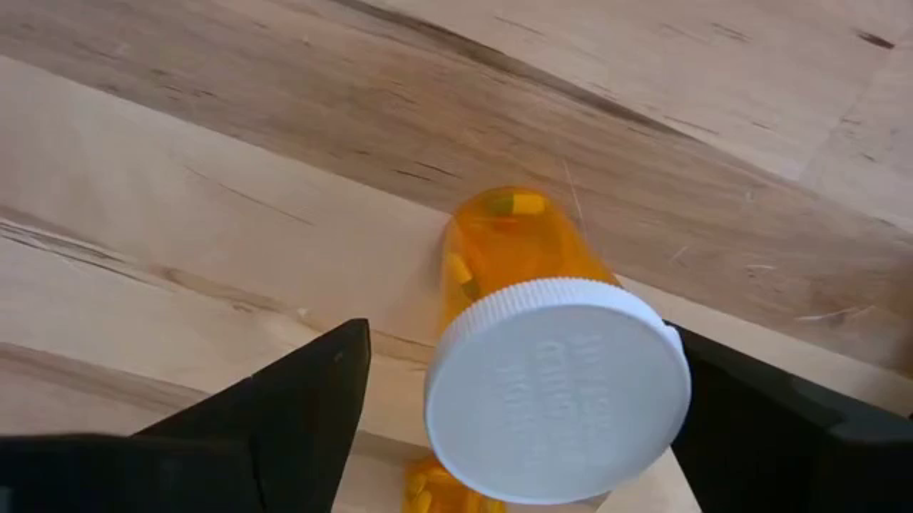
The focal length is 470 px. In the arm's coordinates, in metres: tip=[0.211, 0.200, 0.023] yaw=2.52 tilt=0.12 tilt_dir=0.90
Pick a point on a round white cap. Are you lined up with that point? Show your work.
Round white cap: at (557, 385)
Going straight down, the gripper lands at: (513, 336)
Error right in the image ≈ 0.004 m
Error up in the image ≈ 0.014 m, ignoring height (the point only appears below the landing spot because of the viewpoint)
Image right, in the arm's axes = (cos(yaw), sin(yaw)) = (cos(2.52), sin(2.52)) = (-0.813, 0.582)
Image up, in the arm's axes = (-sin(yaw), cos(yaw)) = (-0.582, -0.813)
Move = error right × image right + error up × image up = 0.004 × (-0.813, 0.582) + 0.014 × (-0.582, -0.813) = (-0.011, -0.009) m
Goal = tip + move = (0.211, 0.200) + (-0.011, -0.009) = (0.200, 0.191) m
Distance to move = √((-0.011)² + (-0.009)²) = 0.014 m
Lined up (within 0.02 m)? 0.014 < 0.02, so yes
